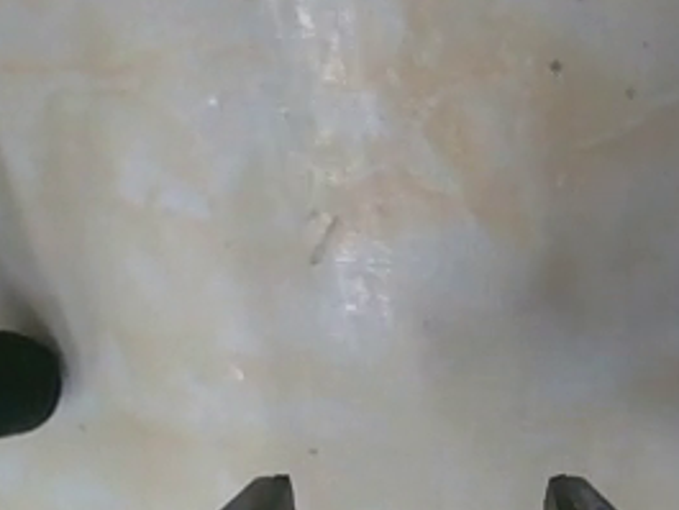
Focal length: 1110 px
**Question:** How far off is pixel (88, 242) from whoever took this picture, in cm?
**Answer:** 20.1 cm.

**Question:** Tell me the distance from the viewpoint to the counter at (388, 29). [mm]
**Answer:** 157 mm.

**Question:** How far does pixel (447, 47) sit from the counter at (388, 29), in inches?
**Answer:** 0.4 in.

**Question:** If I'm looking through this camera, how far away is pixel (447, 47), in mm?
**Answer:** 154 mm.

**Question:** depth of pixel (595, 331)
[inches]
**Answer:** 6.2 in.

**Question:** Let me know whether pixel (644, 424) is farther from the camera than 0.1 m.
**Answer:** Yes.

